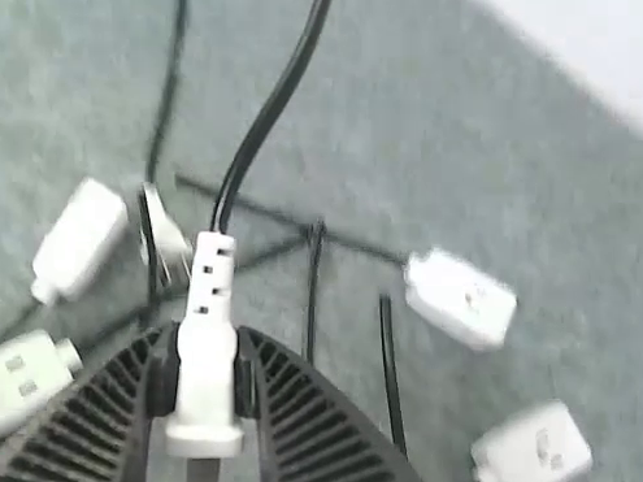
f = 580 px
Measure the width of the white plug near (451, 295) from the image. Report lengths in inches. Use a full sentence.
Side to side, the width of the white plug near (451, 295) is about 1.5 inches.
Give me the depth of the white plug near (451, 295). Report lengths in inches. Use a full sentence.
The depth at the white plug near (451, 295) is 11.9 inches.
